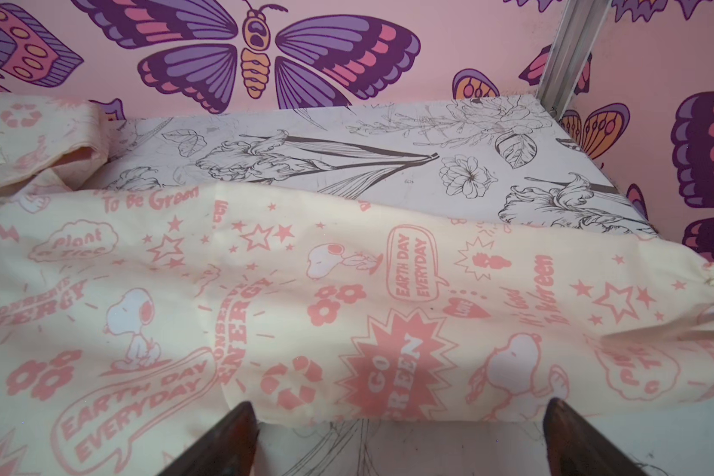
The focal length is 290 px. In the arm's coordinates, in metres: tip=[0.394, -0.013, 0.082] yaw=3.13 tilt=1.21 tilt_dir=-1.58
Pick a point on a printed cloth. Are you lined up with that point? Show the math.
Printed cloth: pixel (395, 303)
Where the gripper would land if it went straight down: (401, 461)
Offset right in the image ≈ -0.004 m
Offset up in the image ≈ 0.066 m
Image right, in the arm's axes = (cos(yaw), sin(yaw)) = (cos(3.13), sin(3.13)) = (-1.000, 0.012)
Image up, in the arm's axes = (-sin(yaw), cos(yaw)) = (-0.012, -1.000)
Move = offset right * image right + offset up * image up = -0.004 * (-1.000, 0.012) + 0.066 * (-0.012, -1.000) = (0.003, -0.066) m
New position = tip + move = (0.394, -0.013) + (0.003, -0.066) = (0.397, -0.079) m
Length of the move = sqrt(0.003^2 + (-0.066)^2) = 0.066 m
Lined up (within 0.02 m)? 0.066 >= 0.02, so no
